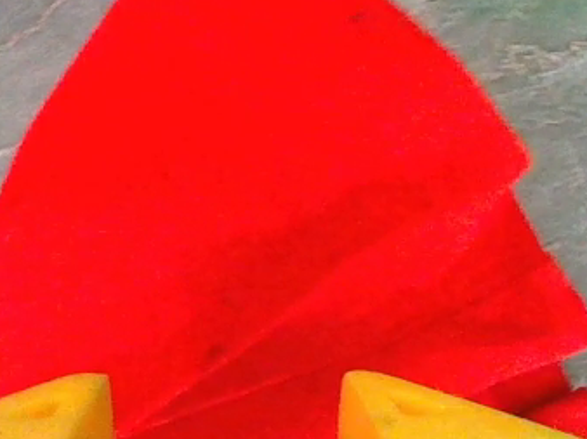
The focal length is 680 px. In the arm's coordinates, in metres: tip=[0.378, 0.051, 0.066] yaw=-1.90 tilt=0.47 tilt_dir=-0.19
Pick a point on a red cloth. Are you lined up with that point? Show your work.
Red cloth: pixel (257, 205)
Where the gripper would land: (240, 330)
Offset right in the picture: about 0.003 m
Offset up in the picture: about 0.024 m
Picture right, in the arm's axes = (cos(yaw), sin(yaw)) = (cos(-1.90), sin(-1.90)) = (-0.323, -0.946)
Picture up, in the arm's axes = (-sin(yaw), cos(yaw)) = (0.946, -0.323)
Move = offset right * picture right + offset up * picture up = 0.003 * (-0.323, -0.946) + 0.024 * (0.946, -0.323) = (0.022, -0.011) m
New position = tip + move = (0.378, 0.051) + (0.022, -0.011) = (0.400, 0.040) m
Distance to move = sqrt(0.022^2 + (-0.011)^2) = 0.025 m
Lined up (within 0.02 m)? 0.025 >= 0.02, so no
